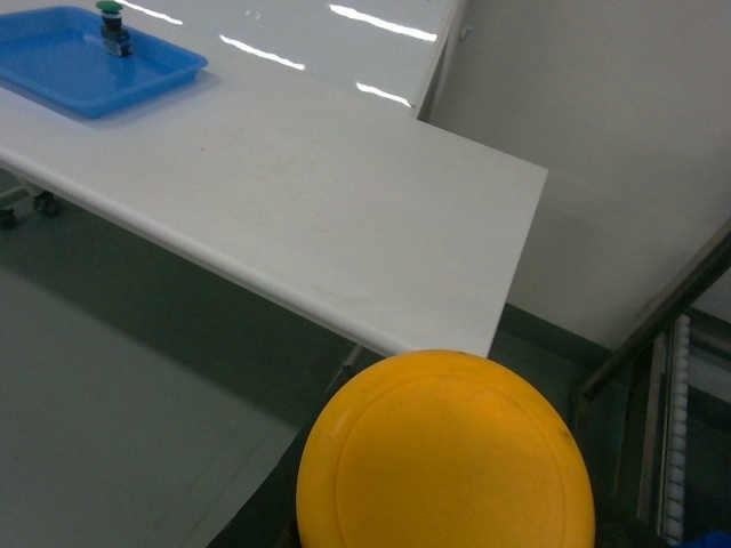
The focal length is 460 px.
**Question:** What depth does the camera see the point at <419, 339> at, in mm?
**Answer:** 471 mm

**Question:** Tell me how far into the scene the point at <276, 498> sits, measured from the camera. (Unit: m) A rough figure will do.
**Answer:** 0.06 m

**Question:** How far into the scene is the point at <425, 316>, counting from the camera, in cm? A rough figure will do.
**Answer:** 50 cm

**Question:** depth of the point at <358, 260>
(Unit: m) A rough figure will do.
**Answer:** 0.54 m

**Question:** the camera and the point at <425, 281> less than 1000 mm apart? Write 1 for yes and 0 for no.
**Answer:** 1

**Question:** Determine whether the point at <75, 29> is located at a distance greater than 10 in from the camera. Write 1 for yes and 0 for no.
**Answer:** 1

